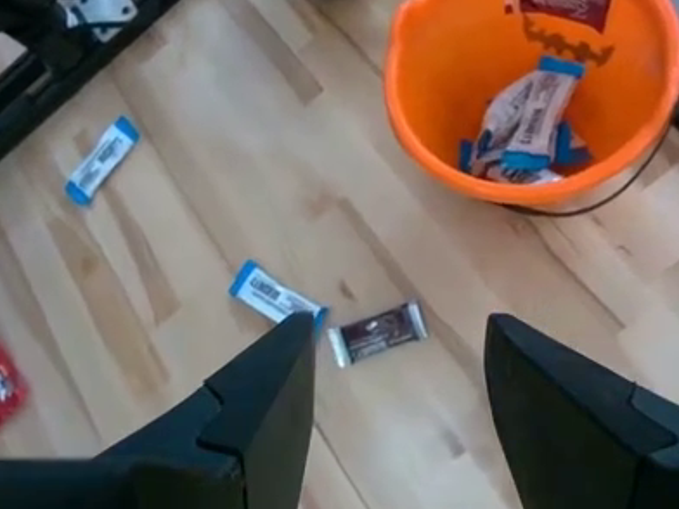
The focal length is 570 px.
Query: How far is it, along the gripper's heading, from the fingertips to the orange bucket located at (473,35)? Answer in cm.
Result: 33.2 cm.
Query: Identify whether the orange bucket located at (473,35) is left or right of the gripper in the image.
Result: Right!
